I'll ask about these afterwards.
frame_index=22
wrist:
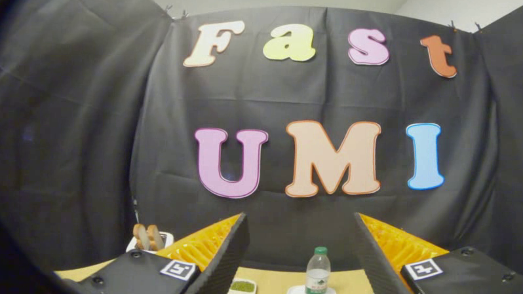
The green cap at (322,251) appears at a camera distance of 438 millimetres.
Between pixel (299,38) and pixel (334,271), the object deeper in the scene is pixel (299,38).
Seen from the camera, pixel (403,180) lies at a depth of 640 millimetres.
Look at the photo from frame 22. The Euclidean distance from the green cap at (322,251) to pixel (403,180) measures 443 millimetres.
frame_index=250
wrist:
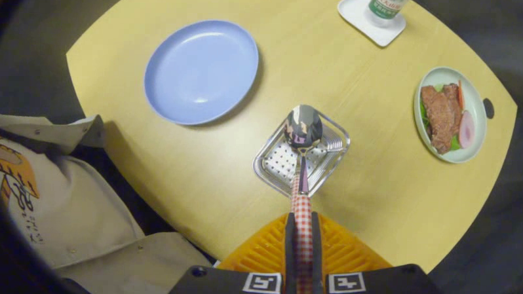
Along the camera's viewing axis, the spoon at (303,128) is 197 millimetres out.
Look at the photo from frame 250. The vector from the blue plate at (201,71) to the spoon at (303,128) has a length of 246 millimetres.
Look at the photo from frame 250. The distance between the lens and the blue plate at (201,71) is 346 millimetres.
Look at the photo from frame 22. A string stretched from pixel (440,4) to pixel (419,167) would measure 1622 millimetres.
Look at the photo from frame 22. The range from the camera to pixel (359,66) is 735 millimetres.
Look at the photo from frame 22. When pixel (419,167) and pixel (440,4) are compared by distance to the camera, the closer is pixel (419,167).
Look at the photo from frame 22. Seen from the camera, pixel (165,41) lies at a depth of 975 millimetres.
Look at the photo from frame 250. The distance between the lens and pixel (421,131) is 290 millimetres.
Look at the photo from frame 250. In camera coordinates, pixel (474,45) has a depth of 296 millimetres.
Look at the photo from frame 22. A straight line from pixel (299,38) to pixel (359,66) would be 300 millimetres long.
